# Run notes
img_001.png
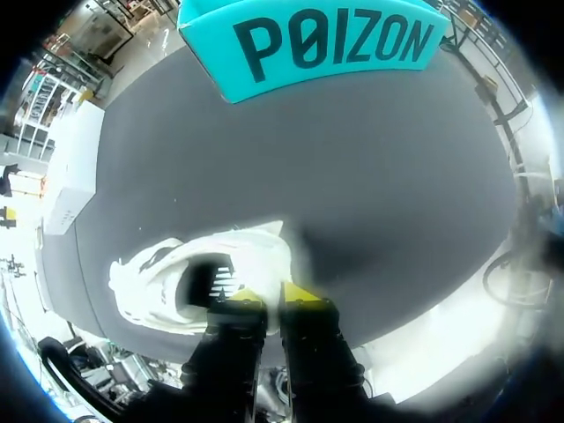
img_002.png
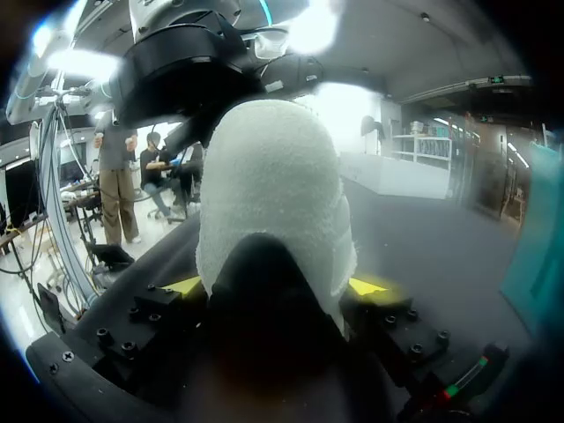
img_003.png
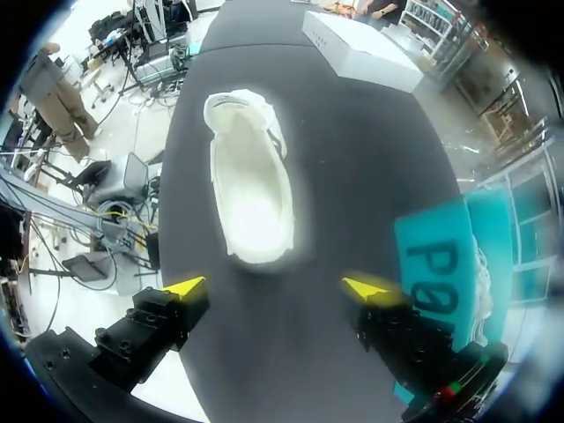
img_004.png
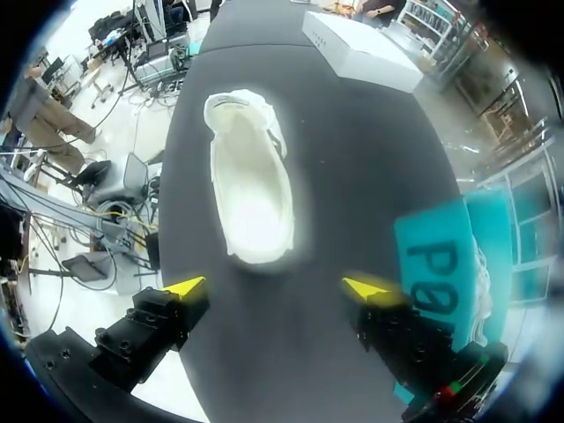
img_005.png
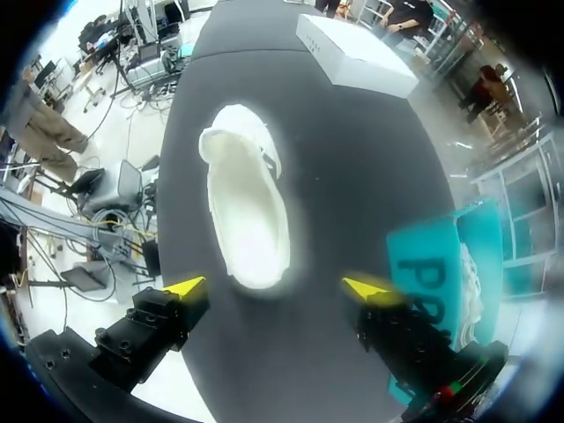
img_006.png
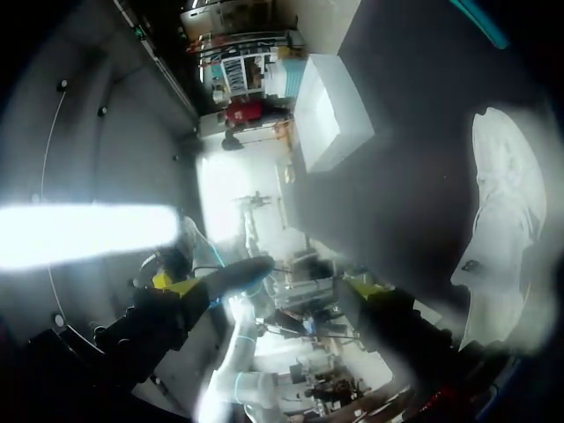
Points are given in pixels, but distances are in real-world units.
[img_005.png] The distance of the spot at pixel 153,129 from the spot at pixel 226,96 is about 124.4 cm.
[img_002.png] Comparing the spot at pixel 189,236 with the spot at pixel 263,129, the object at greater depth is the spot at pixel 189,236.
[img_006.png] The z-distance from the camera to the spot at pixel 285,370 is 419.3 cm.
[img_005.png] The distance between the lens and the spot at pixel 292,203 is 30.1 cm.
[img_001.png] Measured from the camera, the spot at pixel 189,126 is 25.3 cm away.
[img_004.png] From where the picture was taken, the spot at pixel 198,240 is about 26.0 cm away.
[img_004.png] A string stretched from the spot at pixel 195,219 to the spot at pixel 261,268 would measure 12.4 cm.
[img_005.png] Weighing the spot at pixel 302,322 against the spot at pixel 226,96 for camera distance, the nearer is the spot at pixel 302,322.
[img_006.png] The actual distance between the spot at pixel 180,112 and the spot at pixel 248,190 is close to 273.3 cm.
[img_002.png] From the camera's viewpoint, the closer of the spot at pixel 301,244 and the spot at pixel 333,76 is the spot at pixel 301,244.
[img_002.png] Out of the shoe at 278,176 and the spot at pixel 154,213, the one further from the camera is the spot at pixel 154,213.
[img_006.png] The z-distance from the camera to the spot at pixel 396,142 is 31.7 cm.
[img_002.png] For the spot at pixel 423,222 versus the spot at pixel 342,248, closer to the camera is the spot at pixel 342,248.
